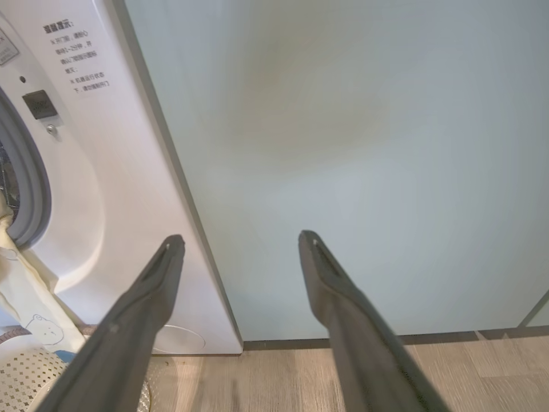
1. What's the length of the vector from the spot at (449, 197) to the grey gasket at (40, 195)? Round it.
42 cm
2. What depth would a depth sensor at the camera report for the grey gasket at (40, 195)? Round it.
28 cm
3. Depth-wise, which is further back, the spot at (473, 274) or the spot at (362, 345)?
The spot at (473, 274)
4. Looking at this photo, what's the depth of the spot at (449, 197)? Round it.
28 cm
5. Depth reading at the spot at (126, 150)? Round it.
23 cm
6. Along the optical axis, what's the offset from the spot at (516, 134) to the spot at (260, 257)? Round it.
8 cm
7. What is the distance between the spot at (362, 345) and the spot at (124, 154), measured point to point? Round it.
24 cm
8. Distance of the spot at (124, 154) from camera < 14 cm?
No
